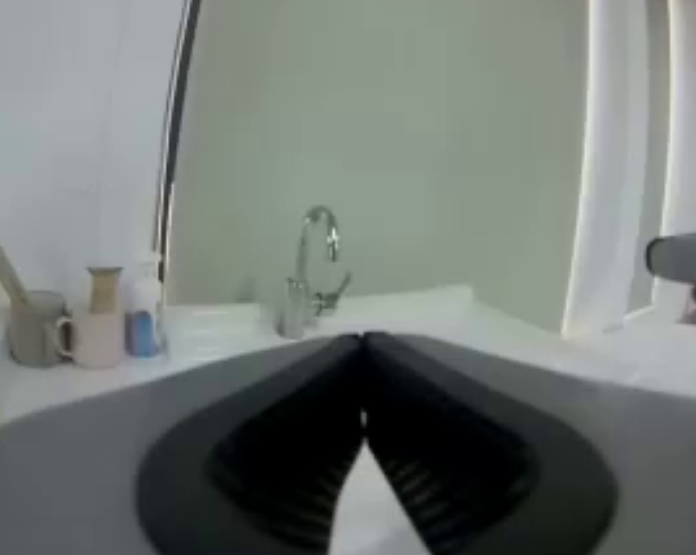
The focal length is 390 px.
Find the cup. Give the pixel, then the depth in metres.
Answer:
(37,333), 0.483 metres

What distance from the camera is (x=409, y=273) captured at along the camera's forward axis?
1.093 metres

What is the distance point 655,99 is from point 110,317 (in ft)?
7.840

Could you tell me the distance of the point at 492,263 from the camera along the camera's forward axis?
4.088ft

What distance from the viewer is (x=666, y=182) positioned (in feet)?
5.831

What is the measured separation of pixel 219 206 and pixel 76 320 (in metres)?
0.384

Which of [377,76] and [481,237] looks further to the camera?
[481,237]

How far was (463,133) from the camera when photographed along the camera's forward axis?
1.054 m

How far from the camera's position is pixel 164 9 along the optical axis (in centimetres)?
50.7

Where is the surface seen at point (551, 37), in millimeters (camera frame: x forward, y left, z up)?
(1144, -769, 833)

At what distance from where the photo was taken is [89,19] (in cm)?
46.3

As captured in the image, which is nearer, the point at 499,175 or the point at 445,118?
the point at 445,118

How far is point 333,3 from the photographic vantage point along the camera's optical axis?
0.767 metres

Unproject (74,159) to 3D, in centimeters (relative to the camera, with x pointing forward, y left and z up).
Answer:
(53.4, 44.3, 16.3)

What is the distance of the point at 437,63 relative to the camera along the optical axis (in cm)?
94.7

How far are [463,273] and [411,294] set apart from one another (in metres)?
0.333

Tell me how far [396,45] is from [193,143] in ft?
1.877

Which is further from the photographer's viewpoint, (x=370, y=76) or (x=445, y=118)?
(x=445, y=118)
